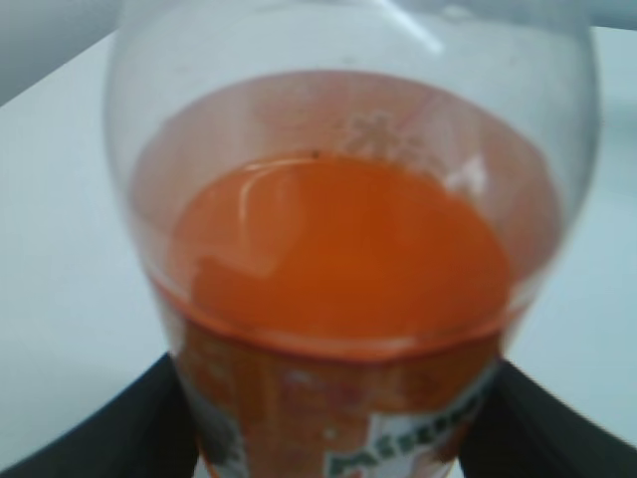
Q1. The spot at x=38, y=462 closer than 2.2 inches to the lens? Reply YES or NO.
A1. NO

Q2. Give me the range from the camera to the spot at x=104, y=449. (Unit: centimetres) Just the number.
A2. 7.2

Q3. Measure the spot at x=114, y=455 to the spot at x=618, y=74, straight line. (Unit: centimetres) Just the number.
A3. 49.1

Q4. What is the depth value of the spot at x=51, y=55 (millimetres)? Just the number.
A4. 513

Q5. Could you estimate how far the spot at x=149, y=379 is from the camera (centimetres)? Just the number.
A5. 9.3

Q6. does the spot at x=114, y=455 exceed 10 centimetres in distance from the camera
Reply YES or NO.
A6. NO

